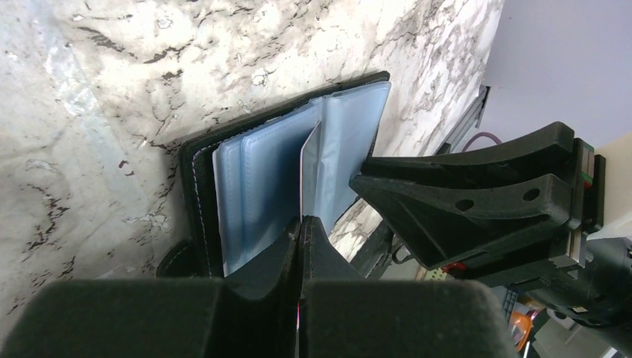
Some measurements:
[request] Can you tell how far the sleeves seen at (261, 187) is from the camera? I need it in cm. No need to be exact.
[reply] Depth: 14 centimetres.
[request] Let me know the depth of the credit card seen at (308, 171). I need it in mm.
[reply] The credit card seen at (308, 171) sits about 160 millimetres away.
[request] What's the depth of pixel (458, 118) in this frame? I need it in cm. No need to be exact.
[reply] Maybe 52 centimetres.
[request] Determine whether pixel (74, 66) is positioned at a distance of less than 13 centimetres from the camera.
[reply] yes
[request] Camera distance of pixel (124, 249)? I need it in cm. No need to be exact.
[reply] It's 11 centimetres away.
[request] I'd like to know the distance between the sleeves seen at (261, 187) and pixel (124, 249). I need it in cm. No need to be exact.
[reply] I get 6 centimetres.
